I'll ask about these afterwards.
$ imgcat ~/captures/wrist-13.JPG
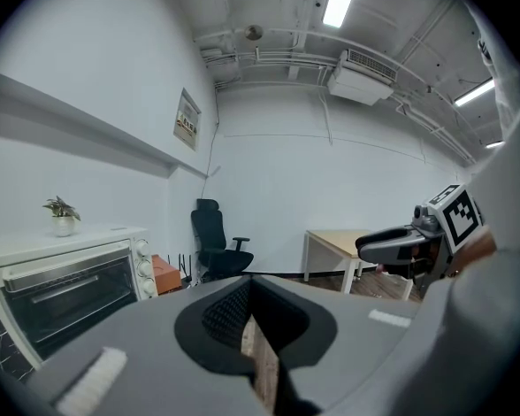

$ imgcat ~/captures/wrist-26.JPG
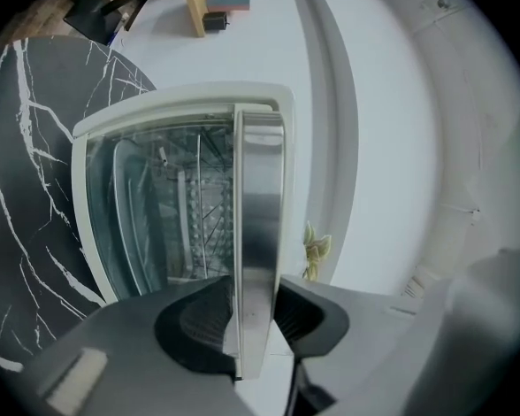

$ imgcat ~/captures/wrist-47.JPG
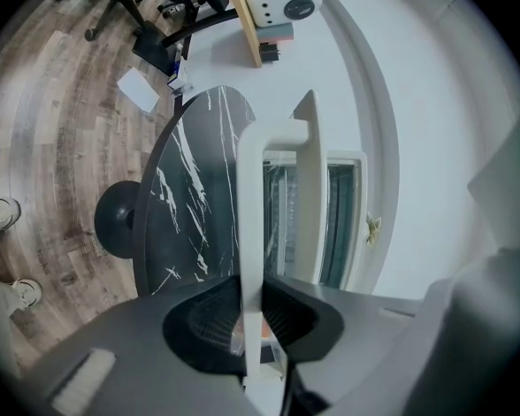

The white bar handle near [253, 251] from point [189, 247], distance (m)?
0.07
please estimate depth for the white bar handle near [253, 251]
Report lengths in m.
0.08
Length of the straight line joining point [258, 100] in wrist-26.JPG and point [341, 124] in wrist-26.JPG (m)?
0.76
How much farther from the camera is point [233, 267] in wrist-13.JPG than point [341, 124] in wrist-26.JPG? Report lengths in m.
0.68
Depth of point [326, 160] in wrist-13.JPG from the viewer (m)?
1.80
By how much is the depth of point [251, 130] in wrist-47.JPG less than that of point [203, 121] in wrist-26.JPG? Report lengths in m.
0.03
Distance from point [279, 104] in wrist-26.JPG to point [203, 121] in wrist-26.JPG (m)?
0.07
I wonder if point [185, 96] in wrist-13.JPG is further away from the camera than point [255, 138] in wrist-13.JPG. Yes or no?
no
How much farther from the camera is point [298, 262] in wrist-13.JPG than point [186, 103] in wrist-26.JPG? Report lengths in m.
1.75
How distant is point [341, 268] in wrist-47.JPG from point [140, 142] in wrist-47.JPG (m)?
1.11
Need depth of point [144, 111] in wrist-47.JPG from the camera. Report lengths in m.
0.56
